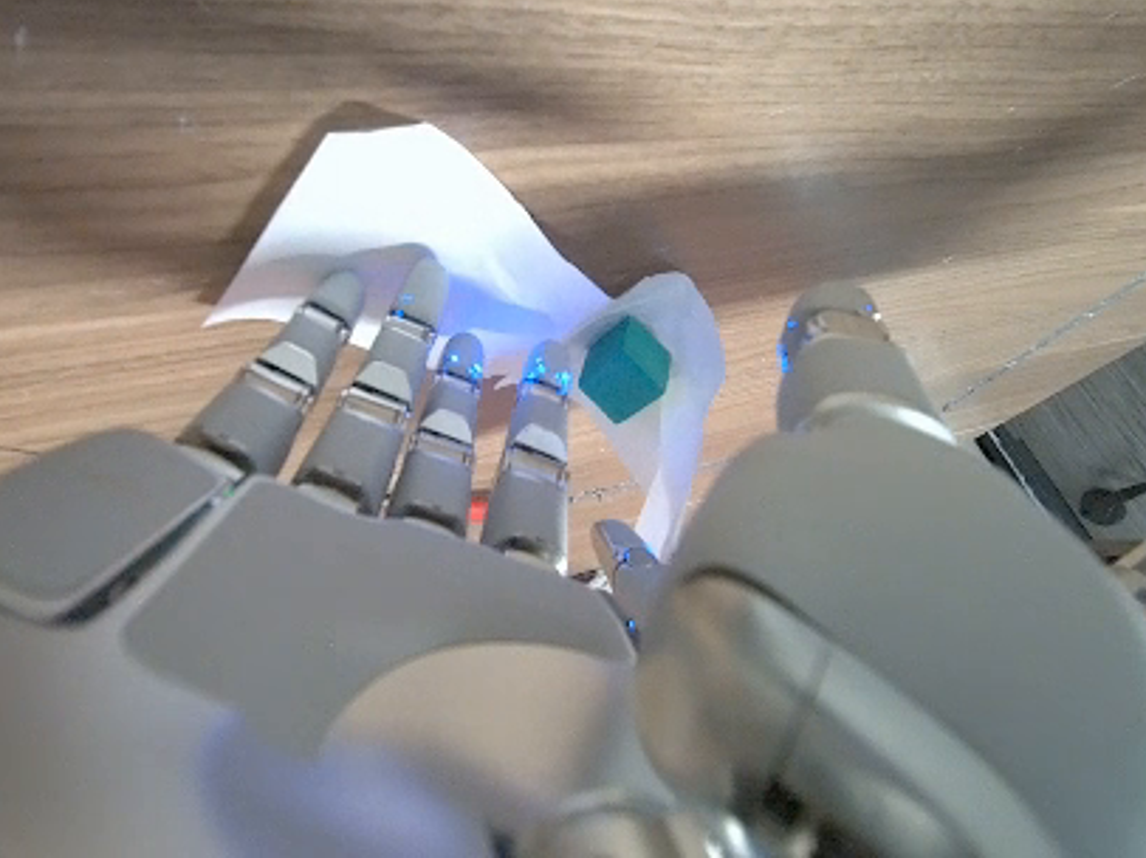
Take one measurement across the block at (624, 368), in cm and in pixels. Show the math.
Physical size: about 2.4 cm
Edge pixels: (596, 340), (656, 400)
Size in pixels = sqrt((656 - 596)^2 + (400 - 340)^2) = 85 px
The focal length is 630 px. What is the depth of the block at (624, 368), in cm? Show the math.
Distance from the camera = focal length * physical size / size in pixels = 630 * 2.4 / 85 = 17.8 cm
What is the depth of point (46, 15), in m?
0.106
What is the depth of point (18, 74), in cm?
11.3
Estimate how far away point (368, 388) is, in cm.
12.5
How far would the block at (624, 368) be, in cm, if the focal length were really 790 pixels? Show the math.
Distance from the camera = focal length * physical size / size in pixels = 790 * 2.4 / 85 = 22.3 cm
